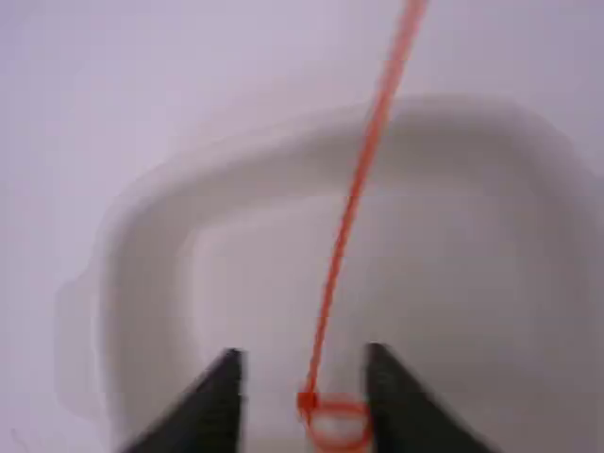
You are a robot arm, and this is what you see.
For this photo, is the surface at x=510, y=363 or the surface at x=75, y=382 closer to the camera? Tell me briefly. Should be the surface at x=510, y=363.
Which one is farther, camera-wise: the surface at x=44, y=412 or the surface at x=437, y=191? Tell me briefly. The surface at x=44, y=412 is further away.
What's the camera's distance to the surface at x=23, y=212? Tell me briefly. Approximately 0.241 m.
